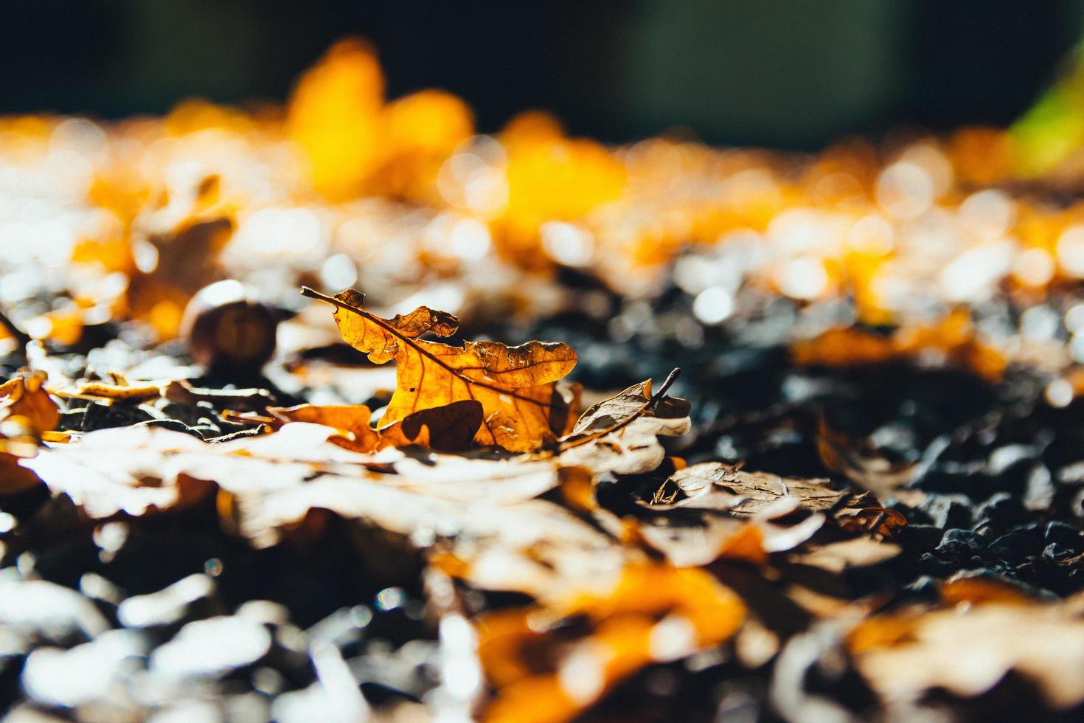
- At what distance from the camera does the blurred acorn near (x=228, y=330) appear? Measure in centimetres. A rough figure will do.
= 26
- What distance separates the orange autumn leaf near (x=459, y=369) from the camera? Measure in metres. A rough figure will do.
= 0.22
